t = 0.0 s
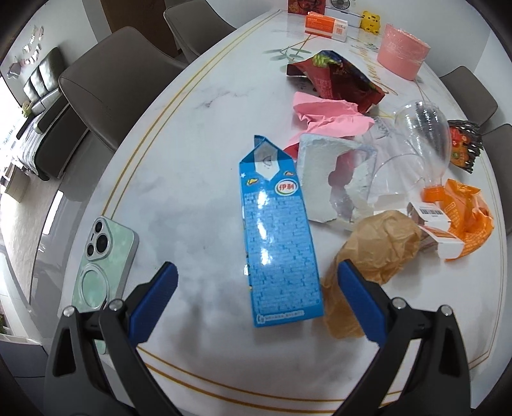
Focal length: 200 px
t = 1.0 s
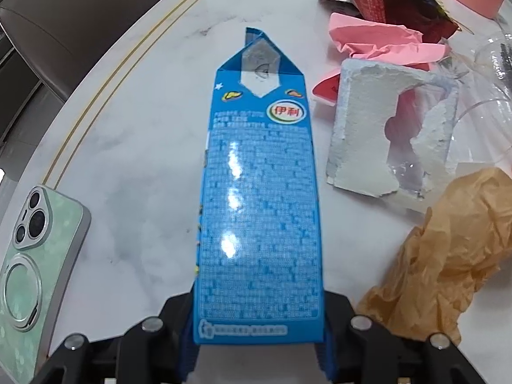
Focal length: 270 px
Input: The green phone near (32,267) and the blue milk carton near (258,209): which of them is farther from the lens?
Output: The green phone.
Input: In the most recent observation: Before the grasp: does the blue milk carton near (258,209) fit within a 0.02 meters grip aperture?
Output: No.
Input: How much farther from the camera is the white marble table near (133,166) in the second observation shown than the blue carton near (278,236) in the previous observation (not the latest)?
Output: 0.063 meters.
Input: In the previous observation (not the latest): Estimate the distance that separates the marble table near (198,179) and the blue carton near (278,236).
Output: 0.129 meters.
